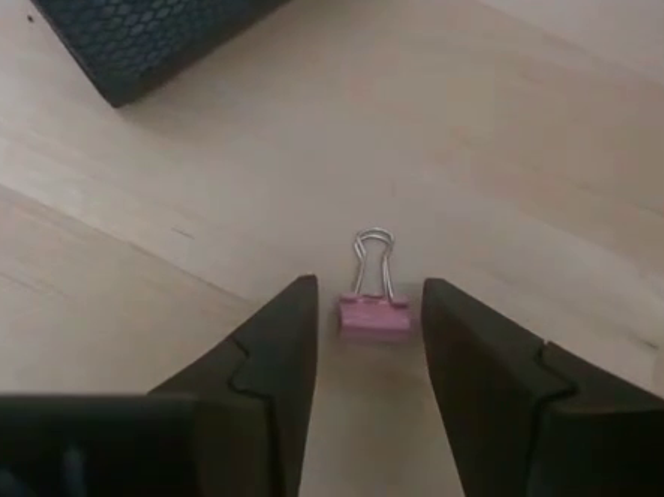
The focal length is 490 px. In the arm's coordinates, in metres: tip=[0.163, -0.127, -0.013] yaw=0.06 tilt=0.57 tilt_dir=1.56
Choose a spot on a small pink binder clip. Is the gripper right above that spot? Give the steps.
Small pink binder clip: pixel (375, 315)
Going straight down, the gripper lands at: (372, 308)
Offset right in the picture ≈ 0.001 m
Offset up in the picture ≈ -0.002 m
Picture right, in the arm's axes = (cos(yaw), sin(yaw)) = (cos(0.06), sin(0.06)) = (0.998, 0.060)
Picture up, in the arm's axes = (-sin(yaw), cos(yaw)) = (-0.060, 0.998)
Move = offset right * picture right + offset up * picture up = 0.001 * (0.998, 0.060) + (-0.002) * (-0.060, 0.998) = (0.001, -0.002) m
Target = tip + move = (0.163, -0.127) + (0.001, -0.002) = (0.164, -0.129) m
Length of the move = sqrt(0.001^2 + (-0.002)^2) = 0.002 m
Lined up (within 0.02 m)? 0.002 < 0.02, so yes
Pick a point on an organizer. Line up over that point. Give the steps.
Organizer: pixel (161, 12)
Going straight down, the gripper lands at: (372, 308)
Offset right in the picture ≈ -0.047 m
Offset up in the picture ≈ 0.062 m
Picture right, in the arm's axes = (cos(yaw), sin(yaw)) = (cos(0.06), sin(0.06)) = (0.998, 0.060)
Picture up, in the arm's axes = (-sin(yaw), cos(yaw)) = (-0.060, 0.998)
Move = offset right * picture right + offset up * picture up = -0.047 * (0.998, 0.060) + 0.062 * (-0.060, 0.998) = (-0.051, 0.059) m
Target = tip + move = (0.163, -0.127) + (-0.051, 0.059) = (0.112, -0.068) m
Length of the move = sqrt((-0.051)^2 + 0.059^2) = 0.078 m
Lined up before moving (within 0.02 m)? 0.078 >= 0.02, so no
